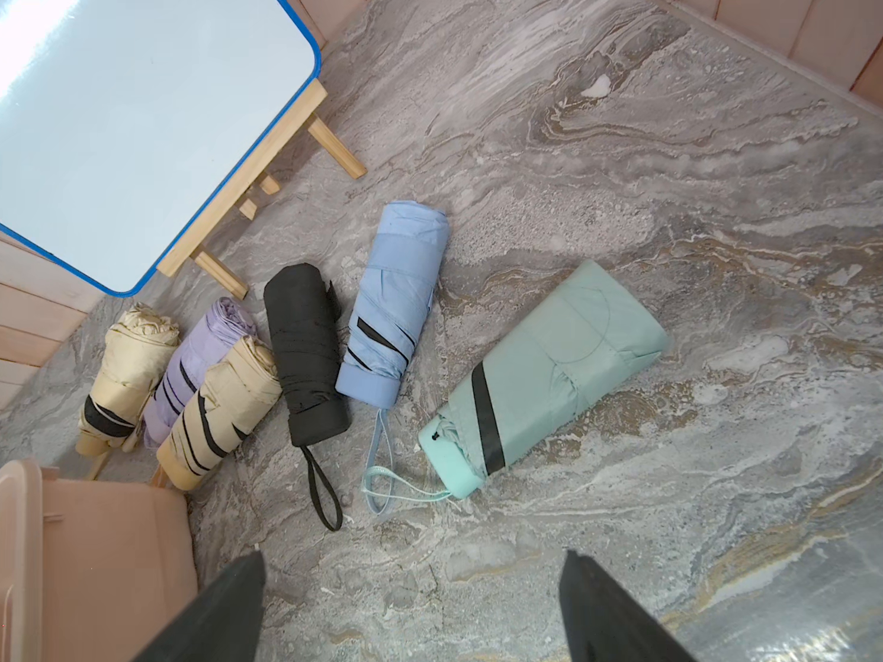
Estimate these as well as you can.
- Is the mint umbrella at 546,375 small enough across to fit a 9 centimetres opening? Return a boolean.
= True
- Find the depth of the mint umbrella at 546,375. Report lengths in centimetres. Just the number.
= 24.7
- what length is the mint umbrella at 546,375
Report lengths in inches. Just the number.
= 6.4
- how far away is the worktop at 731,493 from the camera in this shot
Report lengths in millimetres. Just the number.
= 224
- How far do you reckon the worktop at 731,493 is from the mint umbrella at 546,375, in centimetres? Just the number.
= 11.8
